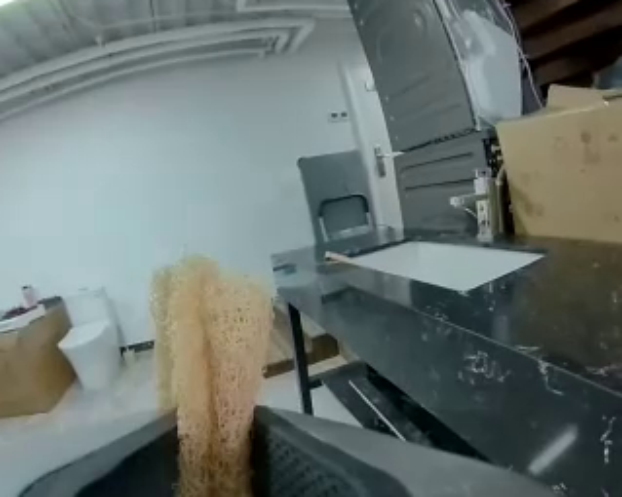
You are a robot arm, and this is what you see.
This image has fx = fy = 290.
1. Does pixel (330, 100) lie farther from the camera than pixel (143, 139)? (yes/no)
yes
2. What's the distance from my viewpoint to the sponge?
It's about 0.09 meters away.
